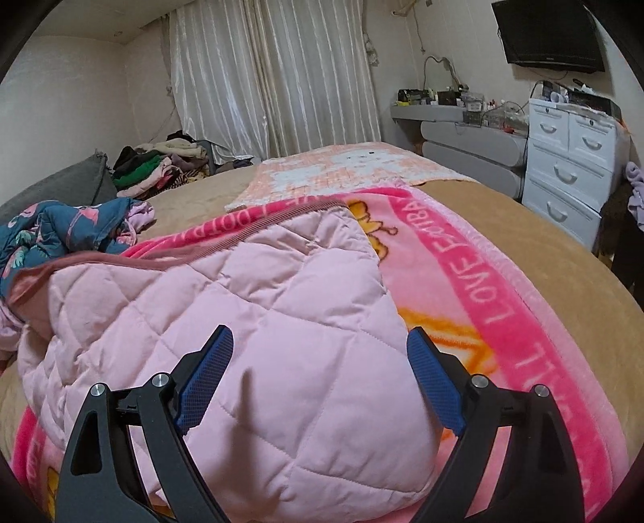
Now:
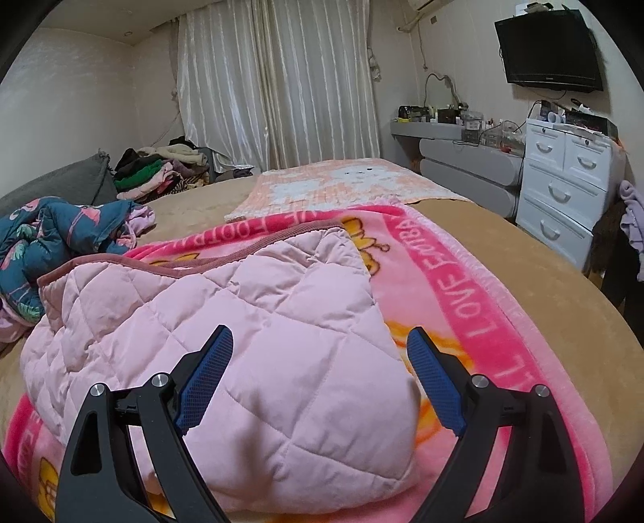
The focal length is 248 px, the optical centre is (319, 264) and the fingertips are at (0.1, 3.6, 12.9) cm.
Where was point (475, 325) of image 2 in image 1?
[492, 311]
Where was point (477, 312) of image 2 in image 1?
[493, 297]
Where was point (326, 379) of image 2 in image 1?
[333, 389]
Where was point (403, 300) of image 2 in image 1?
[414, 286]
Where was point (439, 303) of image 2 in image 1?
[453, 288]
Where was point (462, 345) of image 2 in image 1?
[479, 333]
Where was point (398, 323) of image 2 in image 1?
[410, 310]
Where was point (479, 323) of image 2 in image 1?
[496, 309]
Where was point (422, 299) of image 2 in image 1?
[434, 284]
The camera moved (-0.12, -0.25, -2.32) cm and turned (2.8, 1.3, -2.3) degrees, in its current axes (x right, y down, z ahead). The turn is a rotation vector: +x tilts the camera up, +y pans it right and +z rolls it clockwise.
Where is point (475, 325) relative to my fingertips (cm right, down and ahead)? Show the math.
Same point in image 1: (492, 311)
Lens distortion: too large to triangulate
Estimated depth ~ 26.7 cm
Right of the camera ~ 20.2 cm
Down from the camera ~ 7.9 cm
Offset = (right, down, depth) - fingertips = (20.2, 7.9, 26.7) - (0.1, 3.6, 12.9) = (20.1, 4.3, 13.8) cm
Is that point where the fingertips would close? no
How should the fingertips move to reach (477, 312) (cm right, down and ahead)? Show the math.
Same point in image 1: (493, 297)
Lens distortion: too large to triangulate
Estimated depth ~ 28.3 cm
Right of the camera ~ 21.6 cm
Down from the camera ~ 6.6 cm
Offset = (right, down, depth) - fingertips = (21.6, 6.6, 28.3) - (0.1, 3.6, 12.9) = (21.5, 3.0, 15.4) cm
Is that point where the fingertips would close? no
